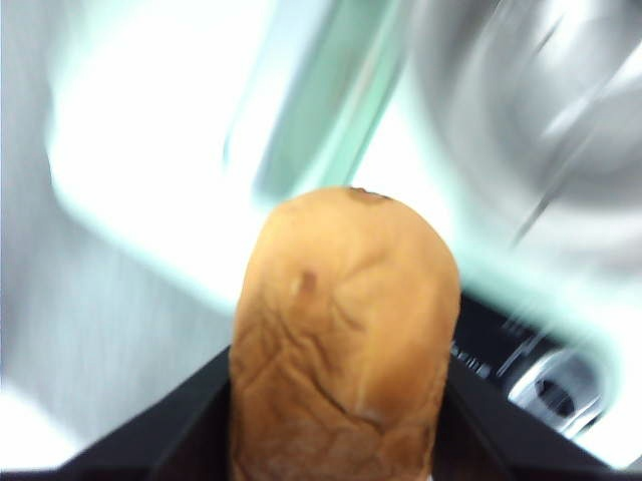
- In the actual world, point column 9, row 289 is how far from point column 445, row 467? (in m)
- 0.426 meters.
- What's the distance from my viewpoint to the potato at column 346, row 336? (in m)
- 0.079 meters.
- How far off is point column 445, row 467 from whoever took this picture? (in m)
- 0.092 meters.
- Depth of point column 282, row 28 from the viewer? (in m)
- 0.171 meters.
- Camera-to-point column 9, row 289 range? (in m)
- 0.394 meters.
